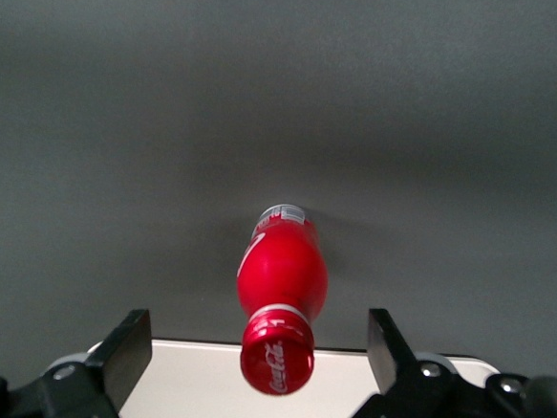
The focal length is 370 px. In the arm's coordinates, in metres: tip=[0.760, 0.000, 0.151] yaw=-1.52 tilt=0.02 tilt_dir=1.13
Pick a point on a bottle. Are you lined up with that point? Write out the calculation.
Bottle: at (281, 279)
Where the gripper would land: (255, 315)
Error right in the picture ≈ 0.012 m
Error up in the picture ≈ 0.010 m
Picture right, in the arm's axes = (cos(yaw), sin(yaw)) = (cos(-1.52), sin(-1.52)) = (0.051, -0.999)
Picture up, in the arm's axes = (-sin(yaw), cos(yaw)) = (0.999, 0.051)
Move = error right · picture right + error up · picture up = 0.012 · (0.051, -0.999) + 0.010 · (0.999, 0.051) = (0.011, -0.011) m
Goal = tip + move = (0.760, 0.000) + (0.011, -0.011) = (0.771, -0.011) m
Length of the move = √(0.011² + (-0.011)²) = 0.016 m
Lined up (within 0.02 m)? 0.016 < 0.02, so yes
